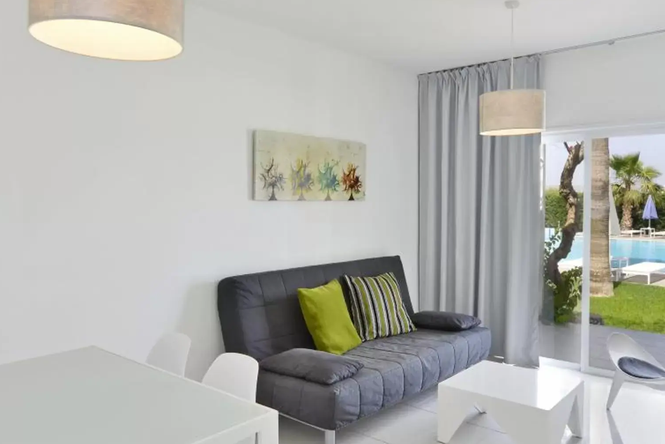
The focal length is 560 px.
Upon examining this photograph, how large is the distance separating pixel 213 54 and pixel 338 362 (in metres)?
2.15

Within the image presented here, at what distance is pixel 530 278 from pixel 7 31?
4.11 meters

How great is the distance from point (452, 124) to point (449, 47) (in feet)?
2.87

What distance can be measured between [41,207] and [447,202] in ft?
11.4

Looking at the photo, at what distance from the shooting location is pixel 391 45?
14.7 ft

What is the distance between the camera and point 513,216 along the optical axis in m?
4.81

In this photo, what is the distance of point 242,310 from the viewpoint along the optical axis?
365 centimetres

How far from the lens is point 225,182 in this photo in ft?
12.5

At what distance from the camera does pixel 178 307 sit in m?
3.55

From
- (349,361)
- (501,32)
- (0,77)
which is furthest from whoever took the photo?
(501,32)

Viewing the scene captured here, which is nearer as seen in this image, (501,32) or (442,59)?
(501,32)

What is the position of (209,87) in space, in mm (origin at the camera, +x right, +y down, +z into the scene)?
(-798, -879, 3713)

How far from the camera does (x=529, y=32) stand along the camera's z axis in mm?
4056

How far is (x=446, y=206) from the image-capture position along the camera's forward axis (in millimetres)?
5245

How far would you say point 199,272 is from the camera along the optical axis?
367 centimetres

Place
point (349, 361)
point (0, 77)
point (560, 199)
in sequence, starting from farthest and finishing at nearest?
1. point (560, 199)
2. point (349, 361)
3. point (0, 77)

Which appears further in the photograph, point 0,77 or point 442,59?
point 442,59

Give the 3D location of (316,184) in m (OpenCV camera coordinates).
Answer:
(-0.12, -0.29, 4.44)

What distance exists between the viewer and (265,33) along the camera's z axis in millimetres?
4064

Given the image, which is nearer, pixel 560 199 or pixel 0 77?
pixel 0 77

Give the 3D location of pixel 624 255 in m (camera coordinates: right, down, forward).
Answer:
(2.40, 0.28, 4.49)

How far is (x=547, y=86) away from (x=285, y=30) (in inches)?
88.6

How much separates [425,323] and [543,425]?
175 centimetres
